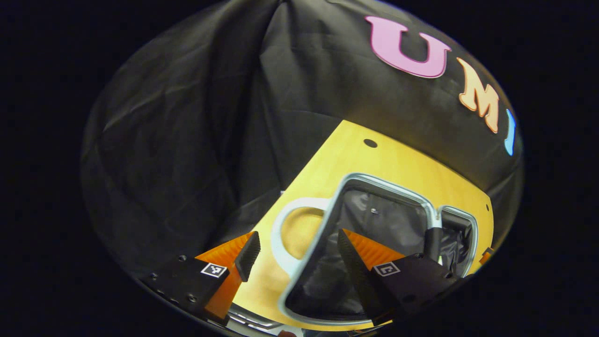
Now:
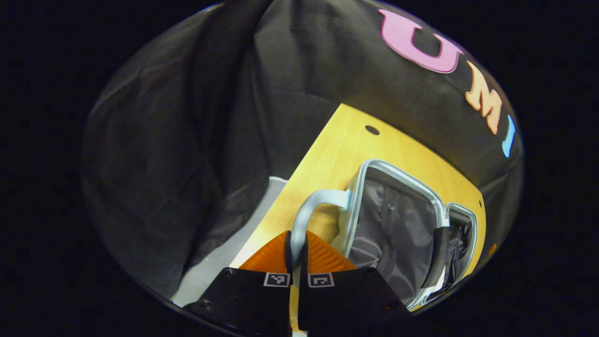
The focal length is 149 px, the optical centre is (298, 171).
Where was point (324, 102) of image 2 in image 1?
[328, 119]
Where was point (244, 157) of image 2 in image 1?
[257, 170]
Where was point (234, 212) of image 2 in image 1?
[247, 221]
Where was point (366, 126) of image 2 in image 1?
[364, 140]
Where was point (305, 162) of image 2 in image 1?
[303, 173]
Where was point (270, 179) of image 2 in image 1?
[281, 192]
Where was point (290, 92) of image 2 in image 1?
[296, 111]
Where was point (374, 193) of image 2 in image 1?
[358, 200]
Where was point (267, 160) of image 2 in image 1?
[279, 174]
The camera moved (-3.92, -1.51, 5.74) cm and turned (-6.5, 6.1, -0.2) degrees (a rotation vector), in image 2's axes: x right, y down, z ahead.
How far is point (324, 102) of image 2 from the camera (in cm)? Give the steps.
In image 1: (328, 119)
Lens distortion: too large to triangulate
Depth ~ 54.5 cm
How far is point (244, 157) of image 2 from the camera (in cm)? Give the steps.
In image 1: (257, 170)
Lens distortion: small
Without the rotation = (257, 170) rotated by (6.5, -6.1, 0.2) degrees = (239, 152)
Parallax in x = 239 - 244 = -5 px, too small to triangulate
Depth ~ 69.1 cm
